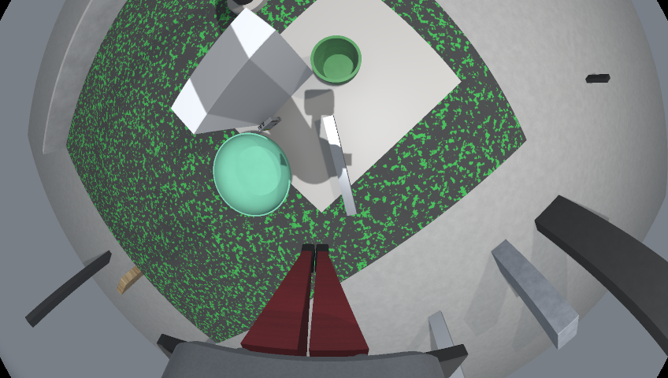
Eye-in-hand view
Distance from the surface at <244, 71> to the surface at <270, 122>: 17.6 cm
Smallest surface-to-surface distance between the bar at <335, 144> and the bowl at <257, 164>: 7.8 cm
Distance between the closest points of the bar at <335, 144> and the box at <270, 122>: 8.1 cm
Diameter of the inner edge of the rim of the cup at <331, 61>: 6.9 cm
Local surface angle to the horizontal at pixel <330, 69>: 0°
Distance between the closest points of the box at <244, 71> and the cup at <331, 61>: 0.7 cm
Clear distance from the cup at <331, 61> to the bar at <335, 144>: 5.4 cm
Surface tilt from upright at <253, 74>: 0°
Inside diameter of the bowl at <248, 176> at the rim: 15.6 cm
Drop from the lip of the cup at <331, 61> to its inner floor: 7.3 cm
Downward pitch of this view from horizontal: 72°
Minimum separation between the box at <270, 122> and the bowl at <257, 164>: 0.7 cm
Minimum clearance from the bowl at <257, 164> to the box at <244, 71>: 1.4 cm
